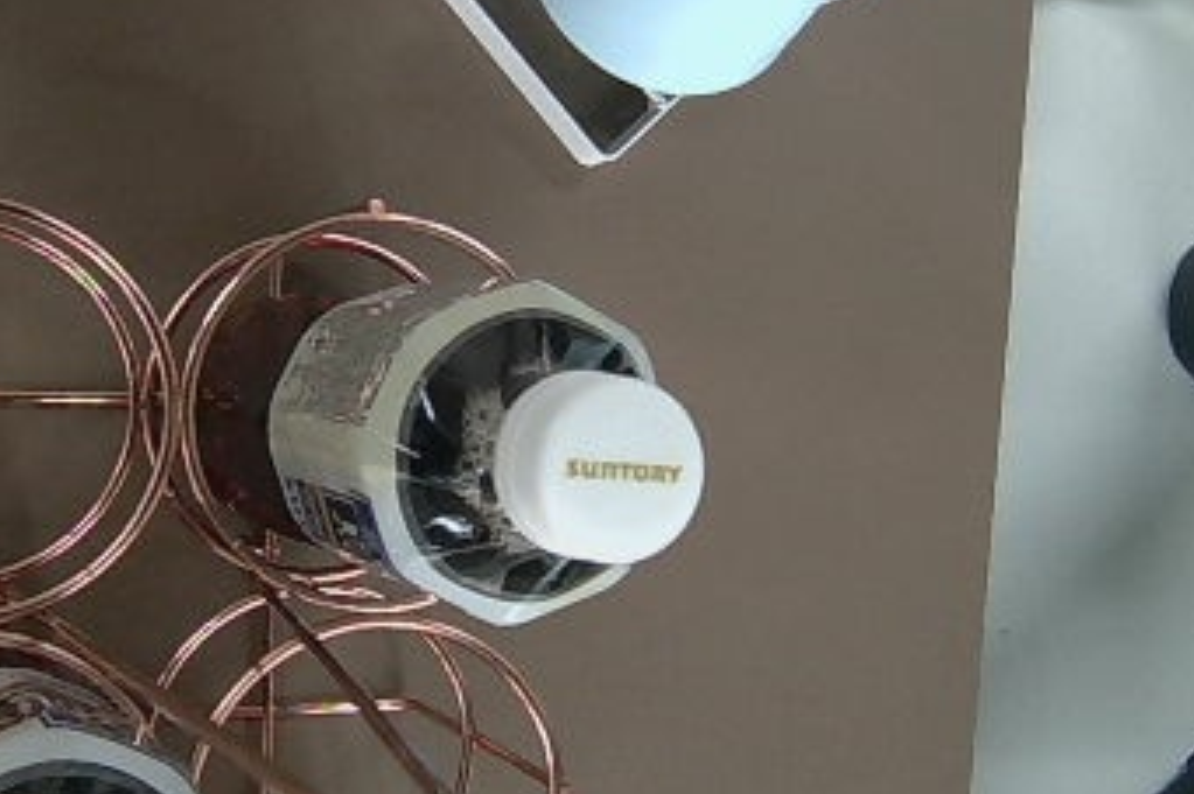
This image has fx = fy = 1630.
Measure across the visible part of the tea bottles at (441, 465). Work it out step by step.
Actual span ≈ 5.7 cm
Endpoints: (395, 573), (520, 284)
Span in pixels = √((520 − 395)² + (573 − 284)²) = 315 px
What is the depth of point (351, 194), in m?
0.47
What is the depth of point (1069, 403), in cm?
67.1
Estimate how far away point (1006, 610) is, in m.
0.67
